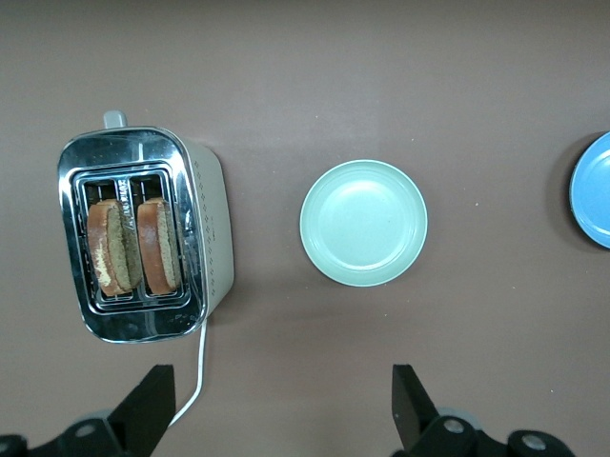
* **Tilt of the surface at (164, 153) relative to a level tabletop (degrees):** 9
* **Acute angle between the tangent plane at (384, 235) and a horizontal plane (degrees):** 2
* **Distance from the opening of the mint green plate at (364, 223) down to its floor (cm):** 1.4
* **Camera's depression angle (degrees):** 84
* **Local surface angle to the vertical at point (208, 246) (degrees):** 1
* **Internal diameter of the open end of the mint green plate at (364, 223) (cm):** 18.2
